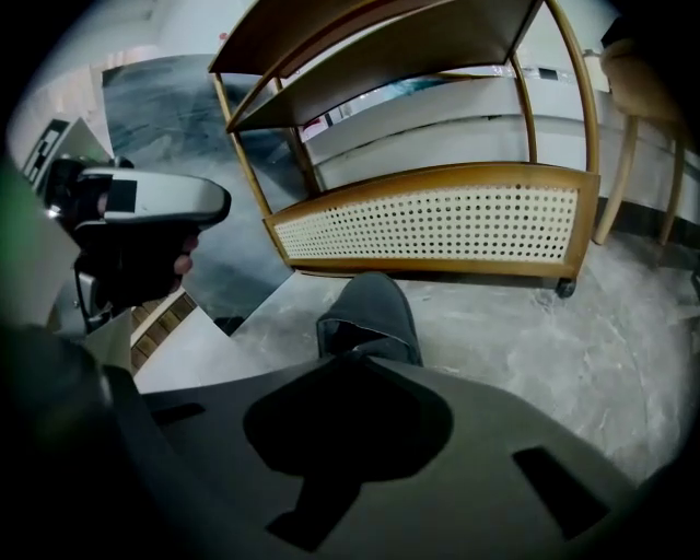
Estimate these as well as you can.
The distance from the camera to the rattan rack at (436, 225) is 0.21 m.
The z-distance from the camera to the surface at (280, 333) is 0.32 m.
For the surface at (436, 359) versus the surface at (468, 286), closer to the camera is the surface at (436, 359).
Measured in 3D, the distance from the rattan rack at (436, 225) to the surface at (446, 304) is 0.13 m.
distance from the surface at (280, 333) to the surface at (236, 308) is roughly 0.17 m
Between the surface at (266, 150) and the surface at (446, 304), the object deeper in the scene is the surface at (266, 150).
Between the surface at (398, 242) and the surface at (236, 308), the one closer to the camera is the surface at (398, 242).
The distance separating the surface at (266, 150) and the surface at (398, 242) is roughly 0.49 m.
